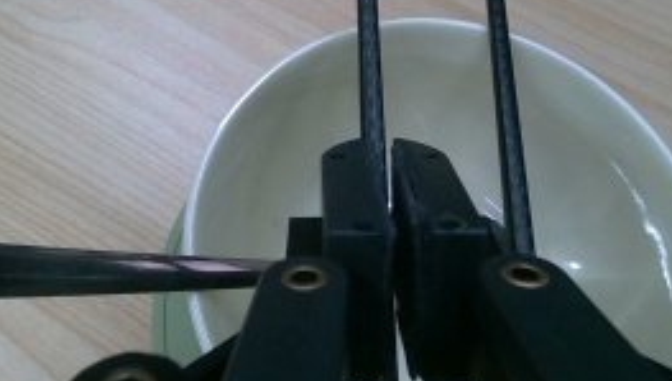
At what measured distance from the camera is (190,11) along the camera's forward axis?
9.07 inches

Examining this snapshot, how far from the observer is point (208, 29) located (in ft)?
0.747

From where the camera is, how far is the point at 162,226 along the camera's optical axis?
0.192 meters

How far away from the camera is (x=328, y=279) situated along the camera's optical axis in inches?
2.74

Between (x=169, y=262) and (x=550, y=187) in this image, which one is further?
(x=550, y=187)

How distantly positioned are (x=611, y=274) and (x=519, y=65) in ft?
0.207

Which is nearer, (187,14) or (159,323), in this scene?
(159,323)

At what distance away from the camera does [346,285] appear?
0.069m

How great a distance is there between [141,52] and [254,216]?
113mm

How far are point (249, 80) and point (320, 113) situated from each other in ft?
0.244

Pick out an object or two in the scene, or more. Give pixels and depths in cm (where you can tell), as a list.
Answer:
- bowl [606, 185]: 15.3 cm
- black rod [6, 267]: 7.0 cm
- black chopstick [364, 3]

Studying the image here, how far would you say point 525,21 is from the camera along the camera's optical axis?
24.5cm

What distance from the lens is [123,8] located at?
0.228m

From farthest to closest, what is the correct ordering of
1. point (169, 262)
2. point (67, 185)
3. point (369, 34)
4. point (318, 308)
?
point (67, 185) → point (369, 34) → point (169, 262) → point (318, 308)

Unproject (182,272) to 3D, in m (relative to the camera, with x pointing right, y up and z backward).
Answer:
(-0.024, -0.013, -0.089)

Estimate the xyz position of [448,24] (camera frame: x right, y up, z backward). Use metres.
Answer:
(0.030, 0.045, -0.148)

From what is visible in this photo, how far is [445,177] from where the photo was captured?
9.0 centimetres

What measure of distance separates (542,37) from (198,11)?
0.497 feet
